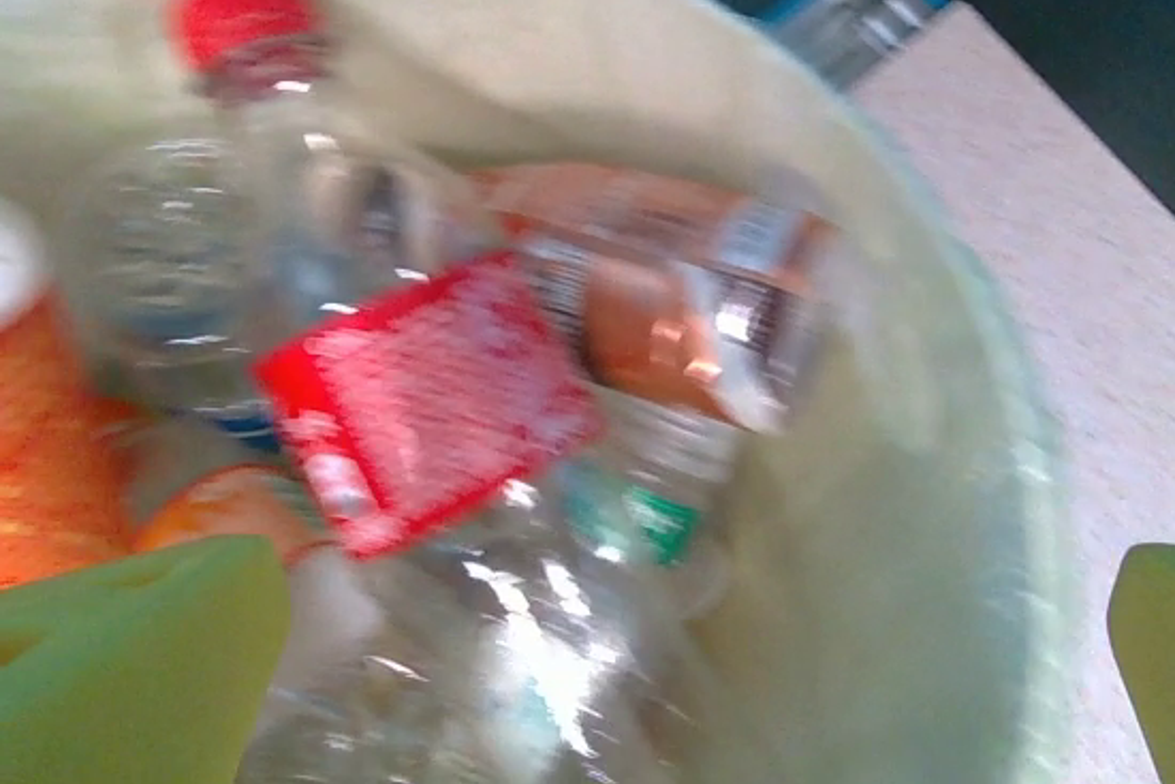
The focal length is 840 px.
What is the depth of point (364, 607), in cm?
21.3
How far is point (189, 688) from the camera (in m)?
0.078
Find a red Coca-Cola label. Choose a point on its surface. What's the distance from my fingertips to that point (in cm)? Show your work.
Where the fingertips would meet: at (694, 582), depth ≈ 9.3 cm
Red Coca-Cola label: at (439, 394), depth ≈ 16.2 cm
Forward = object depth - fingertip depth = 16.2 - 9.3 = 6.9 cm
Right of the fingertips ≈ -4.9 cm
Down from the fingertips ≈ -1.1 cm
Distance = √(forward² + right² + down²) = √(6.9² + (-4.9)² + (-1.1)²) = 8.5 cm
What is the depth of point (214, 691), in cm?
8.2
